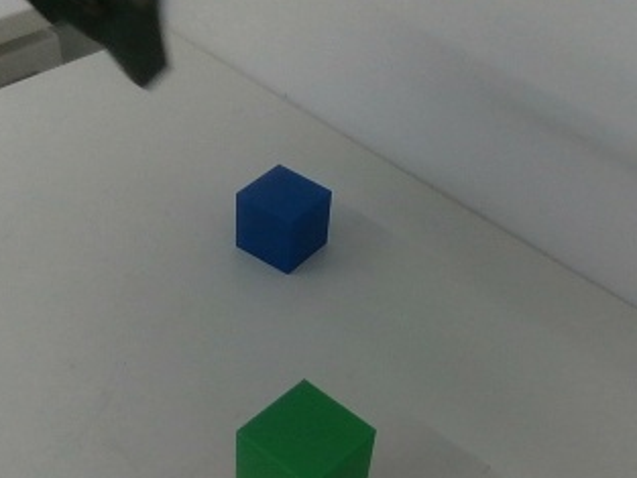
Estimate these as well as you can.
A robot ignoring depth compares the image sizes of the blue cube at 283,202 and the green cube at 306,442. Would it underestimate or overestimate the true size of the blue cube at 283,202 relative to the green cube at 306,442?
=> underestimate
In a NumPy image array indexed as img[row, col] with row 0 at the top, is the row index of the blue cube at 283,202 larger than that of the green cube at 306,442?
=> no
